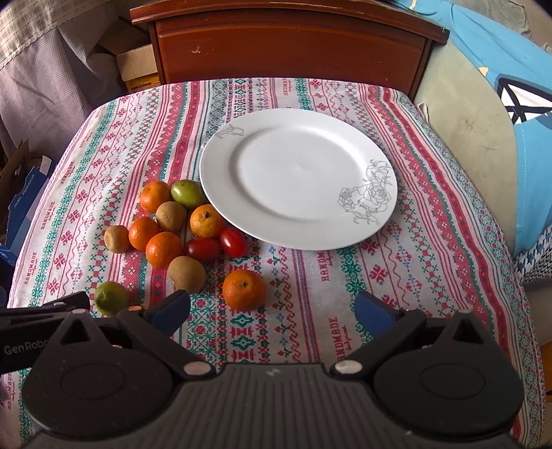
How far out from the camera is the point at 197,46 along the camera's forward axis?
306mm

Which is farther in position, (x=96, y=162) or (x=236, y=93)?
(x=236, y=93)

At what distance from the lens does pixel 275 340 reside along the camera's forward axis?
175 millimetres

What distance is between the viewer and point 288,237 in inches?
8.14

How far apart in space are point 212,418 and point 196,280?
0.150 meters

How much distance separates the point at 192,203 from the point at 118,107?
276mm

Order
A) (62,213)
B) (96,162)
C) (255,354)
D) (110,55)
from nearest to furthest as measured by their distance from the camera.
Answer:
(255,354)
(62,213)
(96,162)
(110,55)

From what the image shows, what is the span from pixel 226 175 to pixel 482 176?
326mm

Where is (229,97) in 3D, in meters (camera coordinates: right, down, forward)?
(-0.065, -0.202, 0.344)

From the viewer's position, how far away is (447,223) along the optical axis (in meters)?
0.236

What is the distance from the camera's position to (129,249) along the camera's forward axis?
21.3 cm

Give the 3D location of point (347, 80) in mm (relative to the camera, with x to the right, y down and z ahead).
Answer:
(125, -254, 365)

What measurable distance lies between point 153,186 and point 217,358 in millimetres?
162

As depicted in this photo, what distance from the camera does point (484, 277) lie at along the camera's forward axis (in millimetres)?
199

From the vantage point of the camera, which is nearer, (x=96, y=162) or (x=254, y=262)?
(x=254, y=262)

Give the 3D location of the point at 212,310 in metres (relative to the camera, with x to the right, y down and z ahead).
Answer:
(-0.046, 0.060, 0.188)

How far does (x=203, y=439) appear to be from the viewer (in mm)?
34

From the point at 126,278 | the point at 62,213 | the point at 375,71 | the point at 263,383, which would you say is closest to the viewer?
the point at 263,383

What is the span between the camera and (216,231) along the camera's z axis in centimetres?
21.0

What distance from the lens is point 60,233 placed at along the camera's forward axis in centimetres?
21.5

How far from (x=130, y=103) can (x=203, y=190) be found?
25.5 cm

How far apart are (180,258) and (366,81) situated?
15.82 inches

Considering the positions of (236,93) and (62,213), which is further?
(236,93)
